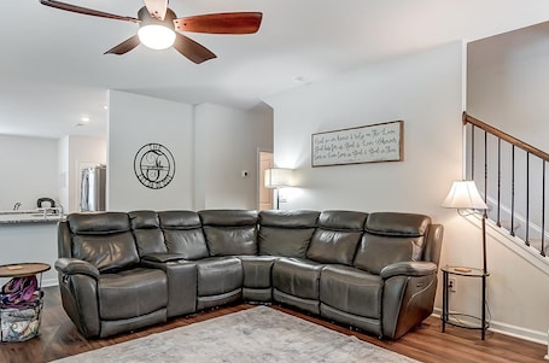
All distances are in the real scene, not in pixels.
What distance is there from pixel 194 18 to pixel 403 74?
104 inches

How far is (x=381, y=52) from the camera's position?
3874mm

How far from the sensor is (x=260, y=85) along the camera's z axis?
4899 millimetres

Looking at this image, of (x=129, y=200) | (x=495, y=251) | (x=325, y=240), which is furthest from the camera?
(x=129, y=200)

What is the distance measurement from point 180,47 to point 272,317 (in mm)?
2581

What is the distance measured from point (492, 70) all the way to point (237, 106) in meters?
3.58

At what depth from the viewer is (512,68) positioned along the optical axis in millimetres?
4548

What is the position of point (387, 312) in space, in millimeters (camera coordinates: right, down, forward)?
(909, 1080, 2943)

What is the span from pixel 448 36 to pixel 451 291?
96.1 inches

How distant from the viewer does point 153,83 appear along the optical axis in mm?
4609

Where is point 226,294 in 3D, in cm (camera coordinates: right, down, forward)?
(-53, 123, 369)

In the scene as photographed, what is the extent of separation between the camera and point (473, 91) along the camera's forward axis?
191 inches

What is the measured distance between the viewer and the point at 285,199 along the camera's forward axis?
17.4 feet

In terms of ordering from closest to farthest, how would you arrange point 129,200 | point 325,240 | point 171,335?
point 171,335, point 325,240, point 129,200

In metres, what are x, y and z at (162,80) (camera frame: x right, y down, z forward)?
(-1.48, -1.32, 4.47)

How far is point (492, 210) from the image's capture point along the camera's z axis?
184 inches

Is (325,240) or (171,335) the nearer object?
(171,335)

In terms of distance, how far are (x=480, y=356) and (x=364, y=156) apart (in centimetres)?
232

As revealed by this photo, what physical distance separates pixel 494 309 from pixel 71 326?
3.88m

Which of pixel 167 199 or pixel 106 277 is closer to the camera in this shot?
pixel 106 277

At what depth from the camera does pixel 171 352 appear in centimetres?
253

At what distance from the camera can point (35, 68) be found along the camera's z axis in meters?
3.84

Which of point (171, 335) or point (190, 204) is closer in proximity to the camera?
point (171, 335)
